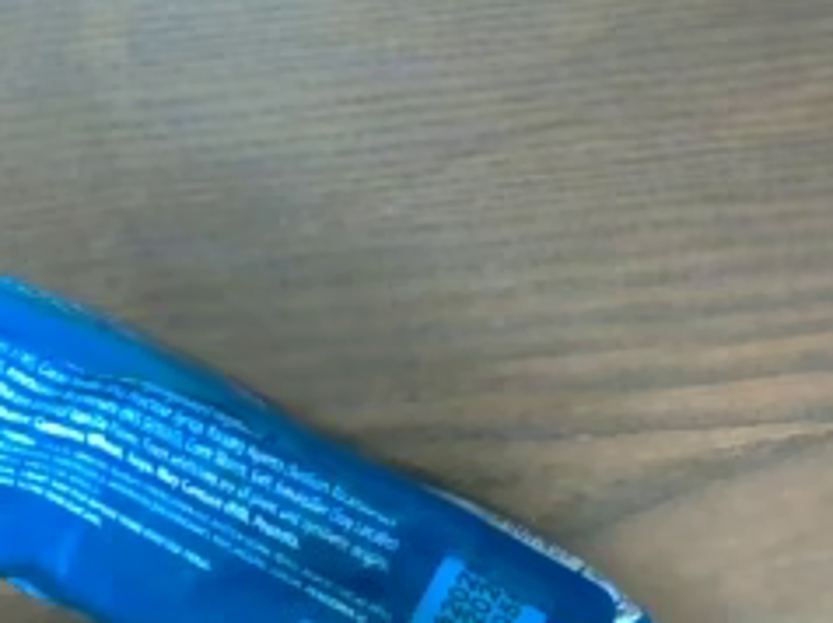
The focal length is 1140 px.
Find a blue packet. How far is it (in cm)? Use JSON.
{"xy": [106, 474], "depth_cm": 17.6}
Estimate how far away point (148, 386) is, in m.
0.179
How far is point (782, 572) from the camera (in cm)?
21.0
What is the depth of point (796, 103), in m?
0.255
